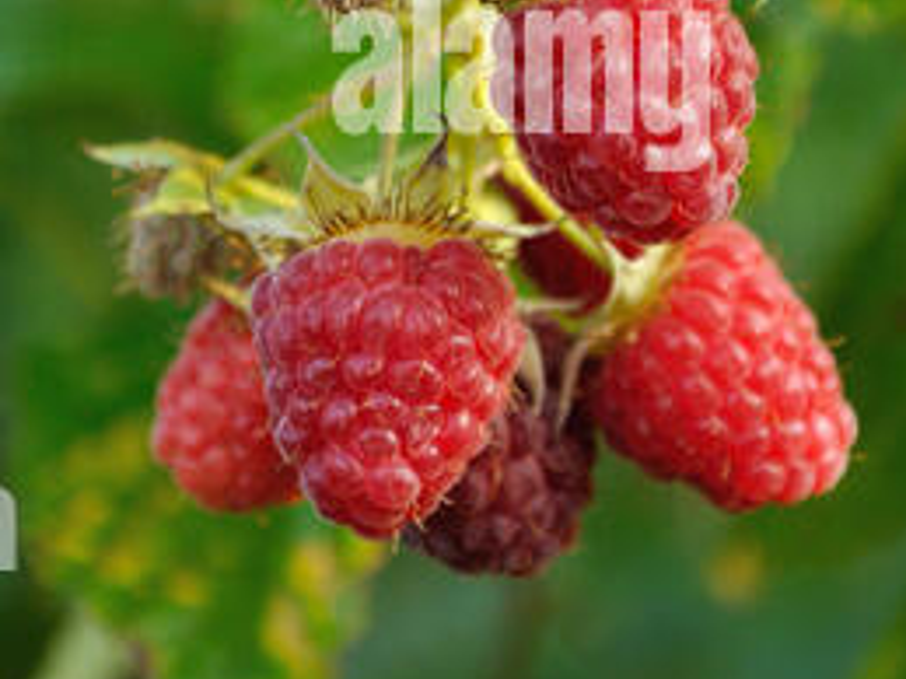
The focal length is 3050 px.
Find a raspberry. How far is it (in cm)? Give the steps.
Position in the image: (386, 372)
Opposite edges: (362, 533), (404, 239)
Apparent size = sqrt((404 - 362)**2 + (533 - 239)**2) = 297 px
Actual size ~ 2.1 cm
Depth = focal length * actual size / apparent size = 3050 * 2.1 / 297 = 21.6 cm
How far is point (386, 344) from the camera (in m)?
0.214
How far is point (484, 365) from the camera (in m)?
0.215
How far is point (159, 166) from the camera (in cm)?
23.5
